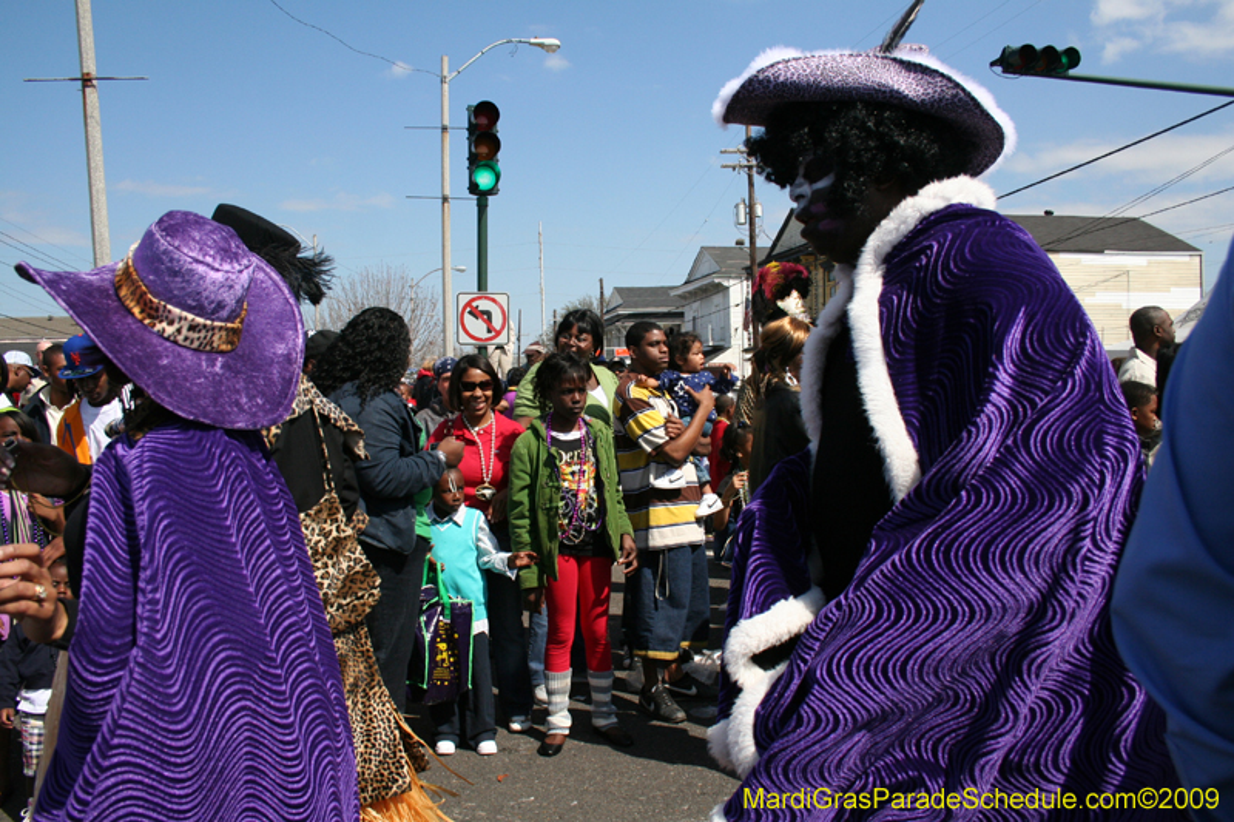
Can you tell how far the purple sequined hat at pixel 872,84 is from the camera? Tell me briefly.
1.95 m, roughly.
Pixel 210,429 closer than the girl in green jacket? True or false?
True.
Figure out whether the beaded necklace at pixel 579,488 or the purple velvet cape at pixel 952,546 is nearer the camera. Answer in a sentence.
The purple velvet cape sits closer.
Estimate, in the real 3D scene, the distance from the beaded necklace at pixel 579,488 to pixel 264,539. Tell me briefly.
About 1.98 m, straight-line.
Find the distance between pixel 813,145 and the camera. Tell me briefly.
2.04 m or so.
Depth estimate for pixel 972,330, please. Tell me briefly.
Roughly 1.78 m from the viewpoint.
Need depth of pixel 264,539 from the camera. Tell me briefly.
1.97 m, roughly.
